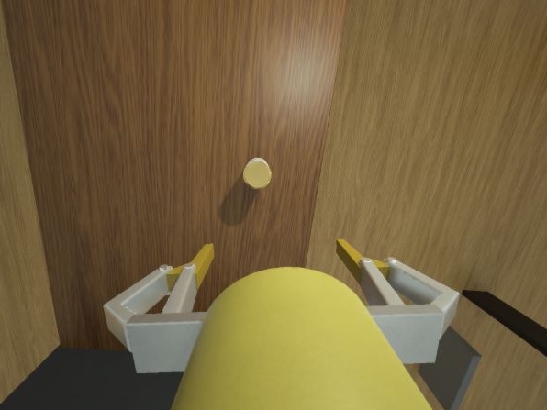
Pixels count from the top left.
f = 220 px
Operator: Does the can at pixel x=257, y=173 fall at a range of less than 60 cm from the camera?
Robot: Yes
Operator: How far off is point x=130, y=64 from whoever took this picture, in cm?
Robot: 47.2 cm
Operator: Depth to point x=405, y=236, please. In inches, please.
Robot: 63.0 in
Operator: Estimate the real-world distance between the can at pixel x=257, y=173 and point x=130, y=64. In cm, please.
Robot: 37.1 cm
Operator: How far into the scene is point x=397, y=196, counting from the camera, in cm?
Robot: 152.1 cm
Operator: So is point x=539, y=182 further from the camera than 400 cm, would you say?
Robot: No
